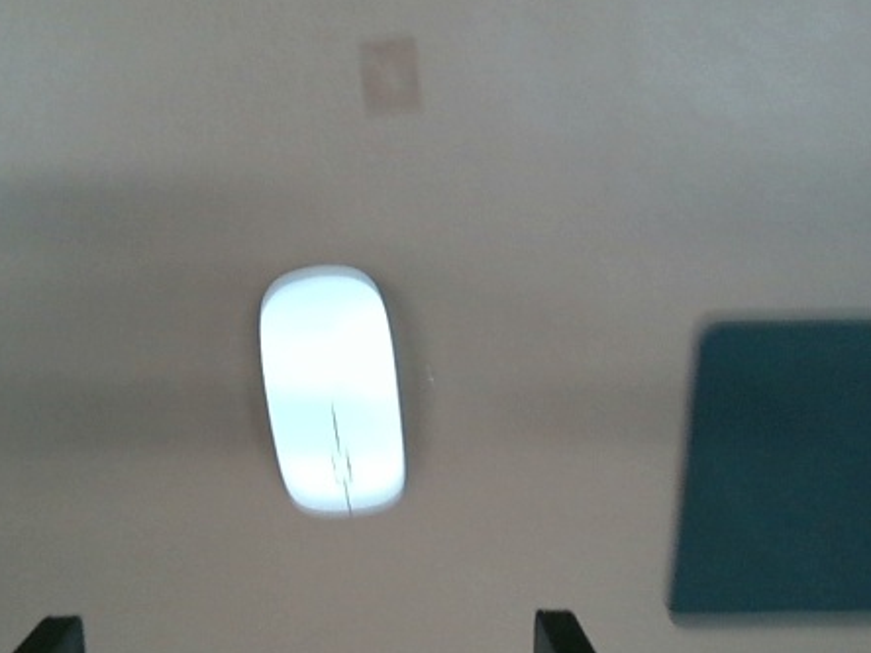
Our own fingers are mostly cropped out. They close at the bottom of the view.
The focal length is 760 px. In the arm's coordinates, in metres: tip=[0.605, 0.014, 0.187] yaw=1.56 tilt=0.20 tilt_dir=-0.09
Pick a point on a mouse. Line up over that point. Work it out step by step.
Mouse: pixel (326, 346)
Where the gripper would land: (344, 366)
Error right in the image ≈ -0.008 m
Error up in the image ≈ 0.009 m
Image right, in the arm's axes = (cos(yaw), sin(yaw)) = (cos(1.56), sin(1.56)) = (0.011, 1.000)
Image up, in the arm's axes = (-sin(yaw), cos(yaw)) = (-1.000, 0.011)
Move = error right * image right + error up * image up = -0.008 * (0.011, 1.000) + 0.009 * (-1.000, 0.011) = (-0.009, -0.008) m
Goal = tip + move = (0.605, 0.014) + (-0.009, -0.008) = (0.596, 0.006) m
Distance to move = sqrt((-0.009)^2 + (-0.008)^2) = 0.012 m
Lined up to begin with (within 0.02 m)? 0.012 < 0.02, so yes
